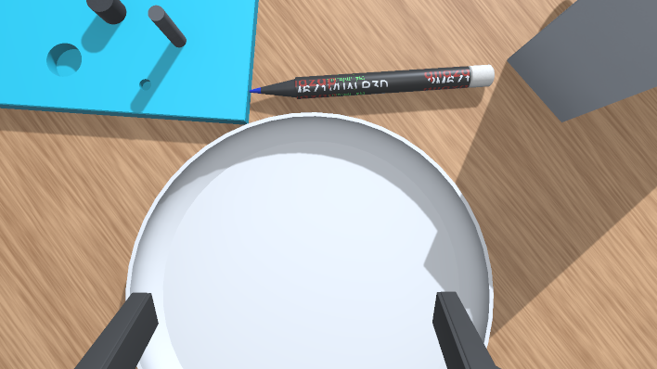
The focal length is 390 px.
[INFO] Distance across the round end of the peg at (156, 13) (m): 0.007 metres
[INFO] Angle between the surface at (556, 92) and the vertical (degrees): 0°
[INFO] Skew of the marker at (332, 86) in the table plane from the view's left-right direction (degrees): 4°
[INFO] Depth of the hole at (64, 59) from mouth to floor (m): 0.008 metres
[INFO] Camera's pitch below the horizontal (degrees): 86°
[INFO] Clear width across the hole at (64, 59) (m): 0.018 metres
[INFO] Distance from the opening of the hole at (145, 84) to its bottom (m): 0.004 metres
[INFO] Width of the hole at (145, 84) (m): 0.006 metres
